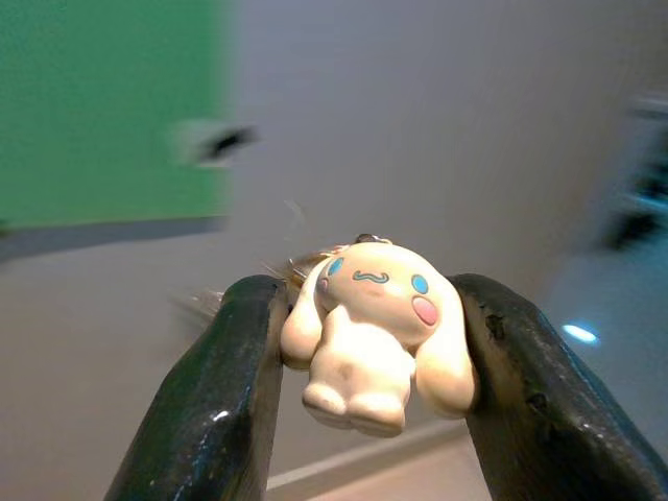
Ignore everything else; how wide is the cream cartoon-dog charm @ (374,324)?
Answer: 3.7 centimeters
What's the distance from my viewpoint to the cream cartoon-dog charm @ (374,324)?
Answer: 8.1 centimeters
